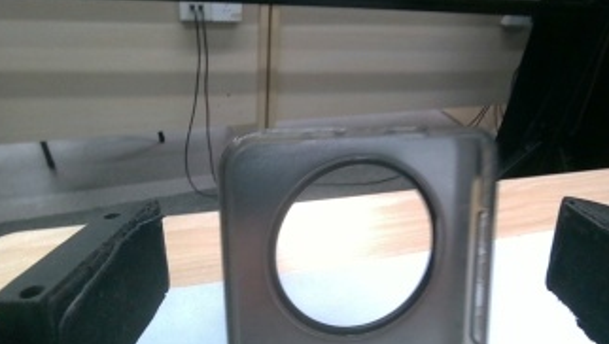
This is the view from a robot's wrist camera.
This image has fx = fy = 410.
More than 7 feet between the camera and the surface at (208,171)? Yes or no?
No.

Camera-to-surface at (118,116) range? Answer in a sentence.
The estimated depth of the surface at (118,116) from the camera is 4.1 feet.

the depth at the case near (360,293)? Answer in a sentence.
From where the picture was taken, the case near (360,293) is about 0.8 feet away.

